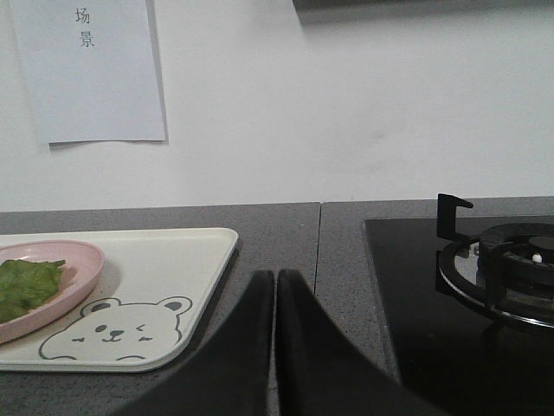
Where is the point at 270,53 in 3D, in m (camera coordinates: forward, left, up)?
(0.649, 0.012, 0.210)

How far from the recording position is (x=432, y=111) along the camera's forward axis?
0.651 metres

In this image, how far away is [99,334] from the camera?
370 millimetres

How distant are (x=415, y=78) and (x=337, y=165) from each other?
0.173 metres

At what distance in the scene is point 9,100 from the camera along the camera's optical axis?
709 millimetres

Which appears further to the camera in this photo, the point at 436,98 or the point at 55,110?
the point at 55,110

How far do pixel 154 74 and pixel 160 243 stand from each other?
0.905 ft

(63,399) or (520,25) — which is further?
(520,25)

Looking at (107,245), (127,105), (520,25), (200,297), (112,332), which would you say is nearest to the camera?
(112,332)

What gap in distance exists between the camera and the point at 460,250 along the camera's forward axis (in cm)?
46.8

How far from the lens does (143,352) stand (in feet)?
1.125

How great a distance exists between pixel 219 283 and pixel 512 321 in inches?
10.62

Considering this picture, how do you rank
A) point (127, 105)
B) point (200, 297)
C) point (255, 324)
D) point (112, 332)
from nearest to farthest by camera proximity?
point (255, 324) → point (112, 332) → point (200, 297) → point (127, 105)

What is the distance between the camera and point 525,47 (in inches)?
24.25

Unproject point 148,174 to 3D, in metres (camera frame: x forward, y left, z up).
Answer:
(0.723, 0.219, 0.031)

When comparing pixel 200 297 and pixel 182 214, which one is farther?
pixel 182 214

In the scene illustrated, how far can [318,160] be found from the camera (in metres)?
0.688

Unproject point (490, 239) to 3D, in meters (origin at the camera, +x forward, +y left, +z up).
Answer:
(0.417, -0.204, -0.045)

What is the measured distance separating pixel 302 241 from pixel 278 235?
4.0 centimetres

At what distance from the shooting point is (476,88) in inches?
25.09

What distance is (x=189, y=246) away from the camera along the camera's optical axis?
546 millimetres

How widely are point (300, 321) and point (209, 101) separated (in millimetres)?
625

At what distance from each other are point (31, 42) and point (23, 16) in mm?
38
